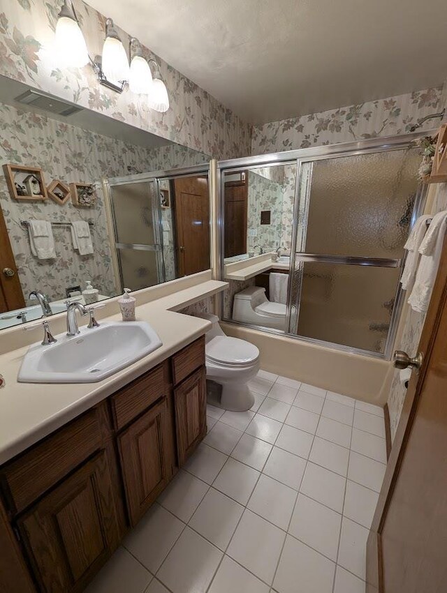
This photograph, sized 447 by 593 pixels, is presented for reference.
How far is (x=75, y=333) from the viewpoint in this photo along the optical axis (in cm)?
111

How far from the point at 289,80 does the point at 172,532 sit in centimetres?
273

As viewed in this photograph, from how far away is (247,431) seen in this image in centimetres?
164

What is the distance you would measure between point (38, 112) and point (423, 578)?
1.87 meters

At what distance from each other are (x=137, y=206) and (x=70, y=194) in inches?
17.9

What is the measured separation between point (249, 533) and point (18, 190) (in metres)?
1.78

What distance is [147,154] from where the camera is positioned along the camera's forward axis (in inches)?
61.1

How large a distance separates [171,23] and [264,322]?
2121 millimetres

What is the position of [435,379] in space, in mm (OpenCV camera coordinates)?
(505, 197, 589)

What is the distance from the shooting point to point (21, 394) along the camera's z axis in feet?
2.49

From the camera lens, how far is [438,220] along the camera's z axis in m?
1.02

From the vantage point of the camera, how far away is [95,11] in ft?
3.86

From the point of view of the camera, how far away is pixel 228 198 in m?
2.24

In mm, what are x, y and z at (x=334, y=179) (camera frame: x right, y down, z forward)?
(770, -814, 1720)

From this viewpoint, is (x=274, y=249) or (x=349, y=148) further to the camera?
(x=274, y=249)

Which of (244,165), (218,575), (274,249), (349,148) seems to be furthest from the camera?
(274,249)

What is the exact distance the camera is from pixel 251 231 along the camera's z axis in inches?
108

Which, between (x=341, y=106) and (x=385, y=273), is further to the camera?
(x=341, y=106)

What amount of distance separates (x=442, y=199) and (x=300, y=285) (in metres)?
1.00

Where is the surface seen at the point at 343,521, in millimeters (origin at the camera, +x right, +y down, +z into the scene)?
(557, 1048, 1150)

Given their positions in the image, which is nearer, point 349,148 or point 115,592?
point 115,592

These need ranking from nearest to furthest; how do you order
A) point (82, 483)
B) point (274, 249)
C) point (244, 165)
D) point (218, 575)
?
point (82, 483)
point (218, 575)
point (244, 165)
point (274, 249)

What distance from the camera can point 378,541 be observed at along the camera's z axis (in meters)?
0.88
